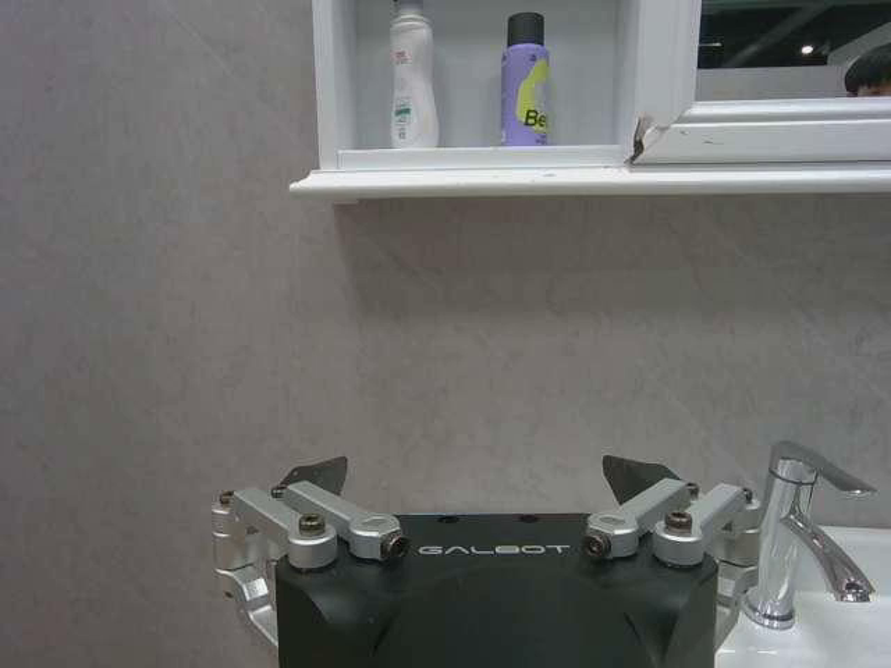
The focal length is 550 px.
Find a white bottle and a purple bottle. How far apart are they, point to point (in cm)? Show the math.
White bottle: at (412, 78), depth ~ 50.9 cm
Purple bottle: at (526, 81), depth ~ 50.0 cm
Gap across the image ~ 10.5 cm
Depth gap = 50.9 - 50.0 = 0.9 cm
Distance = sqrt(gap across the image**2 + depth gap**2) = sqrt(10.5**2 + 0.9**2) = 10.5 cm
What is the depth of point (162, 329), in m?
0.659
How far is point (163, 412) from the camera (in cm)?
68.0
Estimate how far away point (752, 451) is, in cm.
61.7
